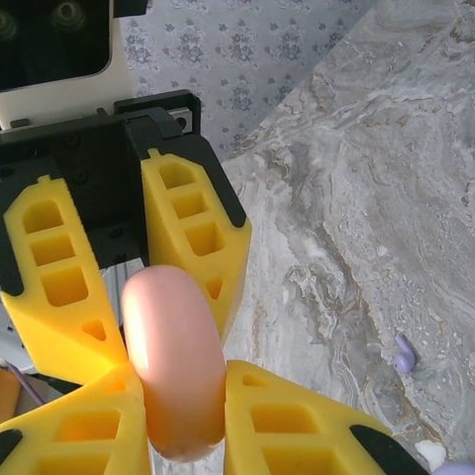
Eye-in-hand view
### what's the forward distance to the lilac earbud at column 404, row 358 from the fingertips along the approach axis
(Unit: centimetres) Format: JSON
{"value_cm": 16.9}

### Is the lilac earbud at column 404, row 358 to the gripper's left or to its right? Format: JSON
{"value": "right"}

